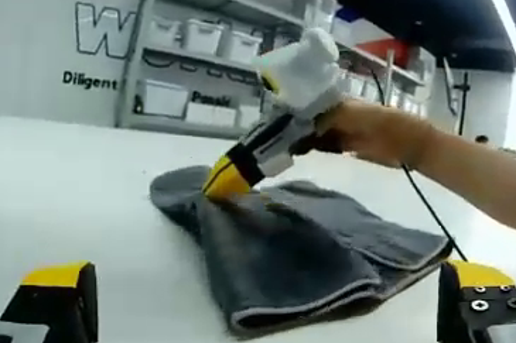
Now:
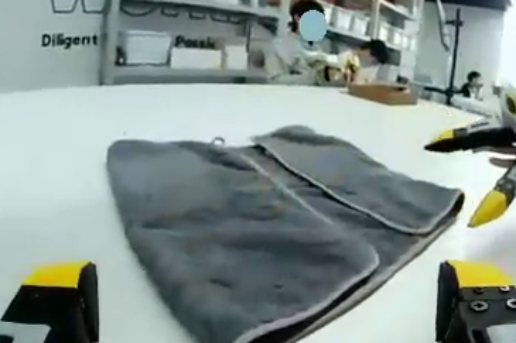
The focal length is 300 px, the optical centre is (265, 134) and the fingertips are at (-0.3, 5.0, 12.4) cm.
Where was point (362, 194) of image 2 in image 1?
[357, 237]
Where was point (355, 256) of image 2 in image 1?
[359, 266]
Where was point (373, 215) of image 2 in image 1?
[367, 253]
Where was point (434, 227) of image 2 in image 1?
[424, 265]
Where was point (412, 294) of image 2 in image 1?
[401, 314]
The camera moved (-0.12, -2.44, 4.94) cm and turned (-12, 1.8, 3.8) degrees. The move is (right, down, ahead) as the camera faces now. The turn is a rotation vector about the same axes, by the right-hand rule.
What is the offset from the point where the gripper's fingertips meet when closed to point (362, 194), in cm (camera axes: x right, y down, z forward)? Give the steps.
Match in image 1: (357, 237)
Lens distortion: too large to triangulate
Depth ≈ 35.4 cm
Right of the camera ≈ 12.0 cm
Down from the camera ≈ 7.4 cm
Offset = (right, down, depth) - fingertips = (12.0, 7.4, 35.4) - (-0.3, 5.0, 12.4) = (12.3, 2.4, 23.0) cm
Would the fingertips close on that exact spot? no
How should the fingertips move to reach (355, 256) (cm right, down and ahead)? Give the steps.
Match in image 1: (359, 266)
Lens distortion: too large to triangulate
Depth ≈ 23.0 cm
Right of the camera ≈ 7.6 cm
Down from the camera ≈ 10.2 cm
Offset = (right, down, depth) - fingertips = (7.6, 10.2, 23.0) - (-0.3, 5.0, 12.4) = (7.9, 5.2, 10.6) cm
Would the fingertips close on that exact spot? no
